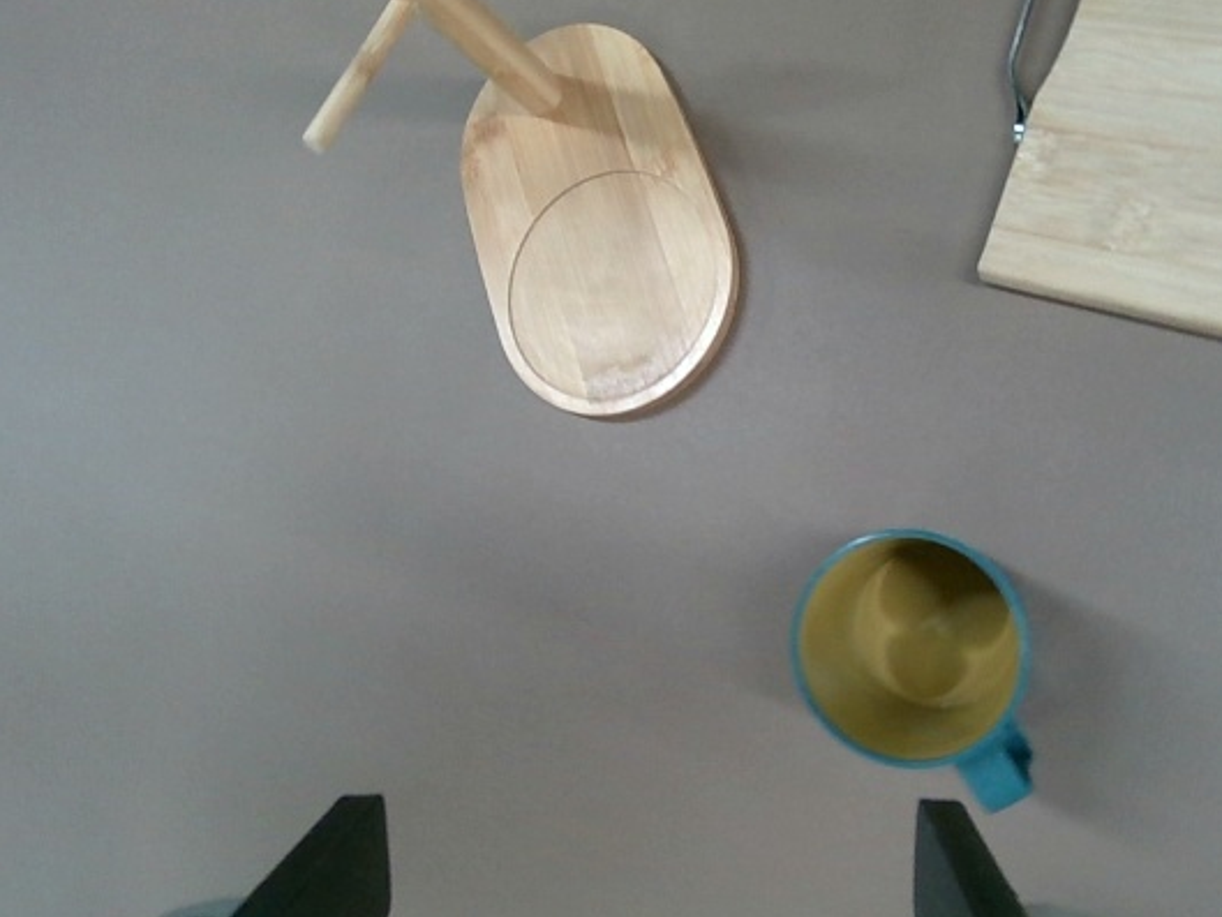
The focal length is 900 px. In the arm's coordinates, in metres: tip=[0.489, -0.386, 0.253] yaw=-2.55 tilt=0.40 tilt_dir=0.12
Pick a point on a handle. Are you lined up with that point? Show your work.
Handle: at (994, 768)
Going straight down, the gripper lands at: (855, 717)
Error right in the image: about 0.050 m
Error up in the image: about -0.015 m
Image right, in the arm's axes = (cos(yaw), sin(yaw)) = (cos(-2.55), sin(-2.55)) = (-0.830, -0.558)
Image up, in the arm's axes = (-sin(yaw), cos(yaw)) = (0.558, -0.830)
Move = error right * image right + error up * image up = 0.050 * (-0.830, -0.558) + (-0.015) * (0.558, -0.830) = (-0.050, -0.015) m
Goal = tip + move = (0.489, -0.386) + (-0.050, -0.015) = (0.439, -0.401) m
Length of the move = sqrt((-0.050)^2 + (-0.015)^2) = 0.052 m
Lined up (within 0.02 m)? 0.052 >= 0.02, so no
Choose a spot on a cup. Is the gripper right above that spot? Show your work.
Cup: at (908, 622)
Going straight down, the gripper lands at: (855, 717)
Error right in the image: about 0.010 m
Error up in the image: about 0.032 m
Image right, in the arm's axes = (cos(yaw), sin(yaw)) = (cos(-2.55), sin(-2.55)) = (-0.830, -0.558)
Image up, in the arm's axes = (-sin(yaw), cos(yaw)) = (0.558, -0.830)
Move = error right * image right + error up * image up = 0.010 * (-0.830, -0.558) + 0.032 * (0.558, -0.830) = (0.010, -0.032) m
Goal = tip + move = (0.489, -0.386) + (0.010, -0.032) = (0.499, -0.418) m
Length of the move = sqrt(0.010^2 + (-0.032)^2) = 0.034 m
Lined up (within 0.02 m)? 0.034 >= 0.02, so no
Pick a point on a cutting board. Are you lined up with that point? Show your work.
Cutting board: at (1158, 195)
Going straight down, the gripper lands at: (855, 717)
Error right in the image: about 0.121 m
Error up in the image: about 0.205 m
Image right, in the arm's axes = (cos(yaw), sin(yaw)) = (cos(-2.55), sin(-2.55)) = (-0.830, -0.558)
Image up, in the arm's axes = (-sin(yaw), cos(yaw)) = (0.558, -0.830)
Move = error right * image right + error up * image up = 0.121 * (-0.830, -0.558) + 0.205 * (0.558, -0.830) = (0.014, -0.238) m
Goal = tip + move = (0.489, -0.386) + (0.014, -0.238) = (0.503, -0.624) m
Length of the move = sqrt(0.014^2 + (-0.238)^2) = 0.238 m
Lined up (within 0.02 m)? 0.238 >= 0.02, so no
